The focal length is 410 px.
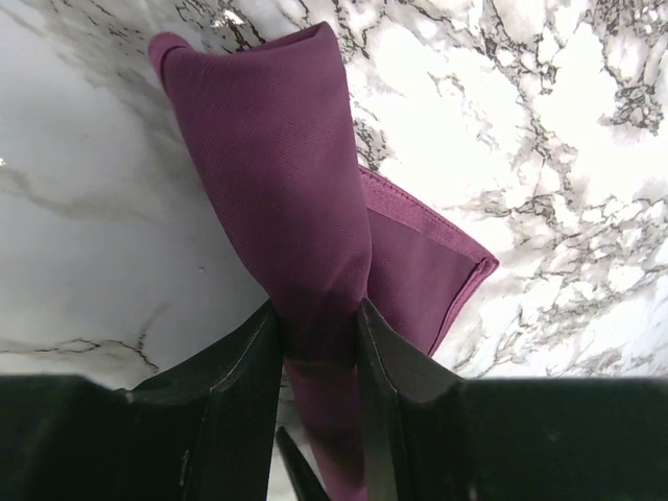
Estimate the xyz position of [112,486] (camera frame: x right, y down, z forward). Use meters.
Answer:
(-0.024, 0.024, 0.042)

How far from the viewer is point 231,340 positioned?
100 mm

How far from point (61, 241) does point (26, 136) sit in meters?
0.027

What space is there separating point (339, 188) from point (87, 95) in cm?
6.8

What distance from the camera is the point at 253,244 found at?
118mm

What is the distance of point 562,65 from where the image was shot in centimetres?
17.1

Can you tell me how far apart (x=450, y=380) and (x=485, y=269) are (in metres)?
0.146

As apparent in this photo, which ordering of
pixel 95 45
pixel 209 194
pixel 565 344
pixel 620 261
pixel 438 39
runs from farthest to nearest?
pixel 565 344 > pixel 620 261 > pixel 438 39 > pixel 209 194 > pixel 95 45

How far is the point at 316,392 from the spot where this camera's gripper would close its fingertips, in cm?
3.7

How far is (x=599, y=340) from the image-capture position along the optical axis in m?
0.379

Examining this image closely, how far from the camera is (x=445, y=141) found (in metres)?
0.157

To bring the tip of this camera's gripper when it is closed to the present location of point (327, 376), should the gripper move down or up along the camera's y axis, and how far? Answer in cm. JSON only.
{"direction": "down", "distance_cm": 2.7}

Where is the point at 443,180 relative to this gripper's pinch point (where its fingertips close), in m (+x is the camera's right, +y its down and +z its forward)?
(0.050, -0.049, 0.017)

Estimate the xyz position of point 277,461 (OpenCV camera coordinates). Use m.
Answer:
(-0.030, 0.102, 0.201)

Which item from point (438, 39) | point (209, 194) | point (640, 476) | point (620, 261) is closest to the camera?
point (640, 476)

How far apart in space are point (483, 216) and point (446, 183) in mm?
36

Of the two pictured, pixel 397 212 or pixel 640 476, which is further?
pixel 397 212

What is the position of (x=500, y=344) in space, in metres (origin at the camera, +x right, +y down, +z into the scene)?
(0.108, 0.059, 0.270)

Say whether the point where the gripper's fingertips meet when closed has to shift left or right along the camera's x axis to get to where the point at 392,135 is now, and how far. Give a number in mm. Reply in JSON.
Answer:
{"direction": "right", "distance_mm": 26}

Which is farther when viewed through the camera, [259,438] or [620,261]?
[620,261]

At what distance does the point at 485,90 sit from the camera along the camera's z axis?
0.509 ft

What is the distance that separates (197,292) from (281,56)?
0.075 meters

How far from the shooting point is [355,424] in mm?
183

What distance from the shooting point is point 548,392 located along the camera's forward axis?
0.032 metres

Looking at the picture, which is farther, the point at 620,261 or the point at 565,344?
the point at 565,344

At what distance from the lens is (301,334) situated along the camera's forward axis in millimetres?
137

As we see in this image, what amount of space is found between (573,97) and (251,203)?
16.1 centimetres
